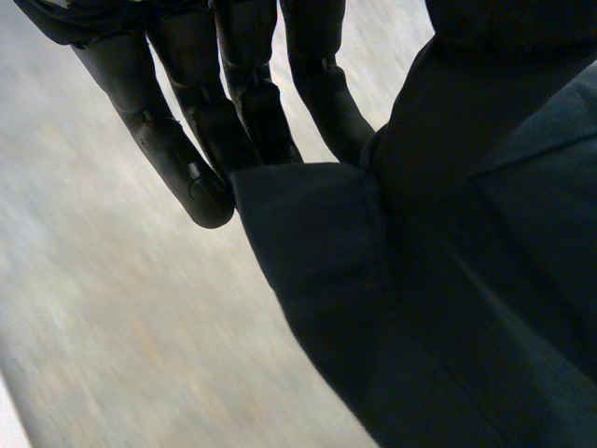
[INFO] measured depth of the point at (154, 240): 71.8 centimetres
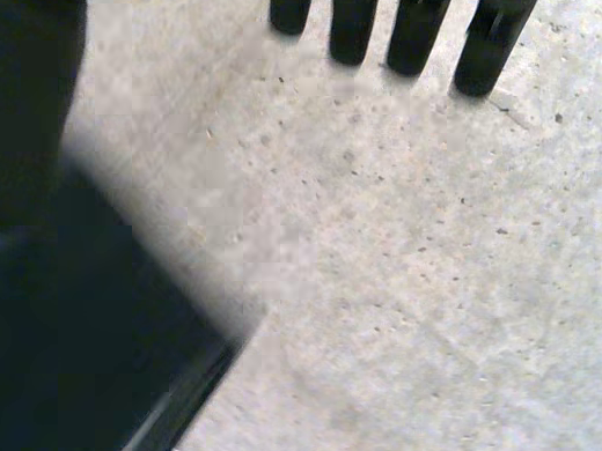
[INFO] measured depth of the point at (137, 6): 56.8 centimetres
